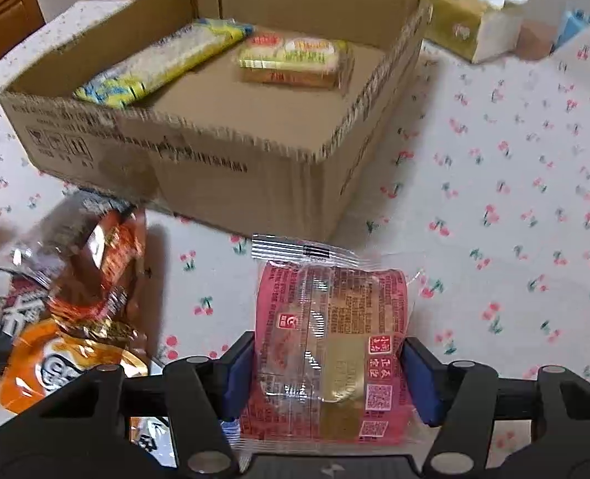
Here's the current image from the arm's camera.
Estimate the camera's range to the pink pack at (332, 345). Answer in cm. Number only. 13.6
Estimate the camera's range to the point at (161, 97). Answer in cm. Number only. 30.2
Estimate the camera's range to the point at (170, 127). Answer in cm. Number only. 18.4
Estimate the camera's range to the point at (368, 104). Answer in cm. Number only. 20.2
Estimate the camera's range to the point at (504, 190). Answer in cm. Number only. 26.0
Estimate the camera's range to the point at (483, 270). Answer in cm. Number only. 22.3
How much distance separates the camera from the point at (43, 132)? Answer in cm. Number only. 23.6
Please tell me the depth of the point at (392, 37) as seen from the camera. Answer in cm. Number only. 34.3
